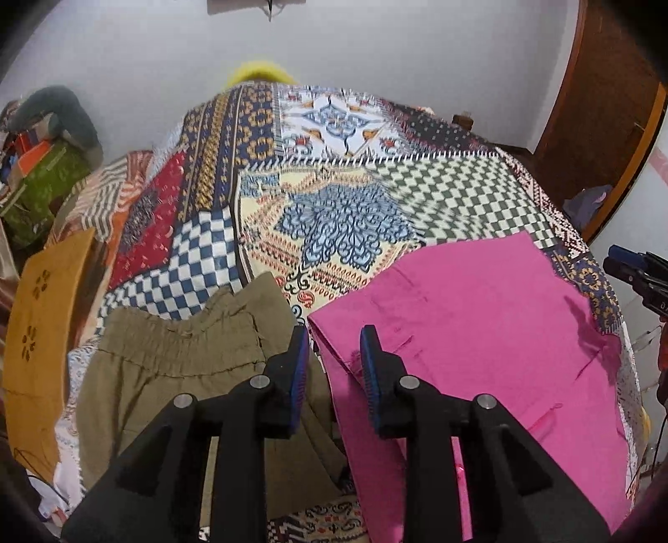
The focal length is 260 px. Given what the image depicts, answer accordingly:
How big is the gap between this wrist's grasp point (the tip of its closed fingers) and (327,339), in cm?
4.1

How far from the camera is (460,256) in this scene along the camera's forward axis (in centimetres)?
22.0

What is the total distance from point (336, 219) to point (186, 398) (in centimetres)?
20.5

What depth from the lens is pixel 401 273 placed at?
19.5 cm

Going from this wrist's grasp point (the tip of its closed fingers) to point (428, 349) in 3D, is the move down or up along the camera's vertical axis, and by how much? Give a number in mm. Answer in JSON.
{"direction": "down", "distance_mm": 20}

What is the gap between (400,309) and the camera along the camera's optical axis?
0.586 feet

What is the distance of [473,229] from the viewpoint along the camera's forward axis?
27.3 cm

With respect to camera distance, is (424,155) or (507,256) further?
(424,155)

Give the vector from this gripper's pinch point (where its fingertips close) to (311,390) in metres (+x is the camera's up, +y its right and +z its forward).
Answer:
(-0.051, -0.017, 0.036)

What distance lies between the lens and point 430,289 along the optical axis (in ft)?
0.62

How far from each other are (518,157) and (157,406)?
241.1 cm

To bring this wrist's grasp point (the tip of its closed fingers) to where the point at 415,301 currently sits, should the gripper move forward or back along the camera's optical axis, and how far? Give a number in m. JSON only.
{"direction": "forward", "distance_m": 0.051}

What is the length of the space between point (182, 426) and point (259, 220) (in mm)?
225

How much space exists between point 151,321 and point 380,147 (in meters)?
0.38

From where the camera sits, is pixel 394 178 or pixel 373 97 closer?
pixel 394 178

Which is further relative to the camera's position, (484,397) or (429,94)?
(429,94)

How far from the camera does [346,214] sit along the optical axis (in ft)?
0.80

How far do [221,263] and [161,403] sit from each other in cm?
14.8

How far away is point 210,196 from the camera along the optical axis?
0.28 m

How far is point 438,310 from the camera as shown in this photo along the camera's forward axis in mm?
179

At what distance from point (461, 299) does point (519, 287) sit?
93mm

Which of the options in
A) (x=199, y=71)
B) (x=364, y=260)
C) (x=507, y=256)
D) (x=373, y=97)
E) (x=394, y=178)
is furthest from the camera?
(x=199, y=71)

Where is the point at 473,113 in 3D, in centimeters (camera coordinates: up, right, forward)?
(103.1, 91.6, 128.8)

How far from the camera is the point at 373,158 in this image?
355mm

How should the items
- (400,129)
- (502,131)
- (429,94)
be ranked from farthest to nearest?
(502,131) > (429,94) > (400,129)

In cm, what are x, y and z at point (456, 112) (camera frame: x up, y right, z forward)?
(99.2, 76.7, 127.3)

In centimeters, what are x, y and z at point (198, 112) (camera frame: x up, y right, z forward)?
(29.8, -26.1, 36.9)
